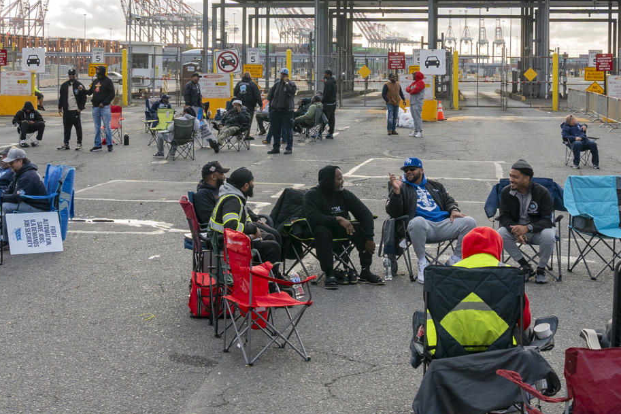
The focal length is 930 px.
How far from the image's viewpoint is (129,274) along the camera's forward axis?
30.2ft

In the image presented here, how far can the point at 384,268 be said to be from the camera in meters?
9.21

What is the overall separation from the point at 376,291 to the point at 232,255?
212 cm

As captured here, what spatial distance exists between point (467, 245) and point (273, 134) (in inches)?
578

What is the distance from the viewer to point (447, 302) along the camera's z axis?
16.9 ft

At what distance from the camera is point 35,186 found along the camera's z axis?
10086mm

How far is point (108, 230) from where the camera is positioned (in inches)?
455

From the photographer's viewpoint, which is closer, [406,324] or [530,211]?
[406,324]

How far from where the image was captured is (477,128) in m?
27.3

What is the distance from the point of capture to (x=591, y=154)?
17.2 meters

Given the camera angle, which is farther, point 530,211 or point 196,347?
point 530,211

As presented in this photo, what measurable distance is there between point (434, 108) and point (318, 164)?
13801mm

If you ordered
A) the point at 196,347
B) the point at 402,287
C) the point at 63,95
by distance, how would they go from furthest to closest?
the point at 63,95 → the point at 402,287 → the point at 196,347

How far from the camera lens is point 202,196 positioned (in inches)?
319

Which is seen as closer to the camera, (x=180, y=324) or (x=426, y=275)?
(x=426, y=275)

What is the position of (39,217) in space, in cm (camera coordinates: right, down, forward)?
(-281, 9, 1010)

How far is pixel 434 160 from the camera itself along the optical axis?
61.7ft

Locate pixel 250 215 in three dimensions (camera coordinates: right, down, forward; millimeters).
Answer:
(-498, 64, 7999)

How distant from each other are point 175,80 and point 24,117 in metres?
33.9

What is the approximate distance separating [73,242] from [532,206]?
5.19m

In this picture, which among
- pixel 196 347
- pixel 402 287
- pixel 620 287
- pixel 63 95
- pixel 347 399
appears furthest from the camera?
pixel 63 95

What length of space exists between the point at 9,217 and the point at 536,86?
1618 inches

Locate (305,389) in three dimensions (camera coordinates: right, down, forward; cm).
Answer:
(-2, 114, 593)
